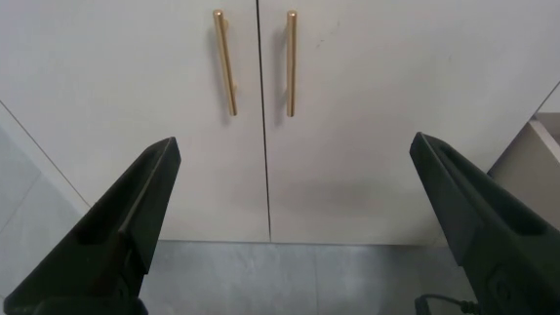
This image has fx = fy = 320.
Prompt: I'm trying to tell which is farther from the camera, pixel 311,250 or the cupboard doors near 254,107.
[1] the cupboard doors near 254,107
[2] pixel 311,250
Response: [2] pixel 311,250

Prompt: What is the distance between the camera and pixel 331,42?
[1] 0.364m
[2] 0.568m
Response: [1] 0.364m

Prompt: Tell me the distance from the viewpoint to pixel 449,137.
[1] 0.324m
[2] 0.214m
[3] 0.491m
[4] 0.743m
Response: [3] 0.491m

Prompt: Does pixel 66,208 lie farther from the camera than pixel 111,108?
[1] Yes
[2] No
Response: [1] Yes

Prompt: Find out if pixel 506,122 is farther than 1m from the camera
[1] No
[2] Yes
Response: [1] No

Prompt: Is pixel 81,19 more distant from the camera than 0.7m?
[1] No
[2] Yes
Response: [1] No

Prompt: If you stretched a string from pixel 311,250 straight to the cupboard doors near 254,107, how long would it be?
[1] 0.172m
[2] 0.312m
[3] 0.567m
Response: [3] 0.567m

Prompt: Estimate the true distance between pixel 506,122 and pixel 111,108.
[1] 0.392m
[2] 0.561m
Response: [2] 0.561m

